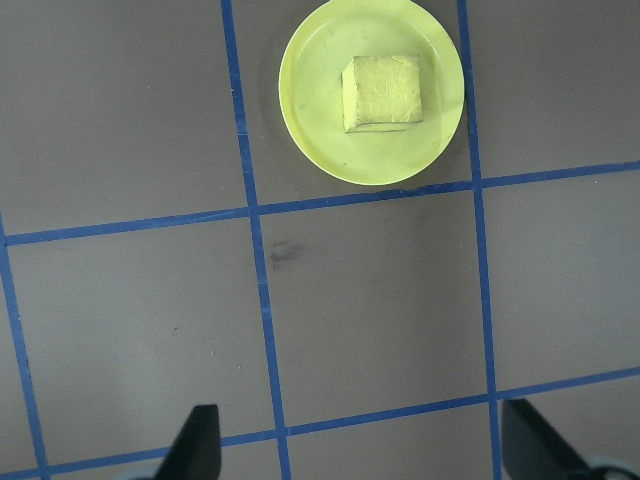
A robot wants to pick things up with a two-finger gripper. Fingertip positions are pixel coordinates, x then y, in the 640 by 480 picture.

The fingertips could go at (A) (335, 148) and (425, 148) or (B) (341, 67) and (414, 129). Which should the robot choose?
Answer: B

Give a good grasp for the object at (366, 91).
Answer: [[335, 99], [421, 95]]

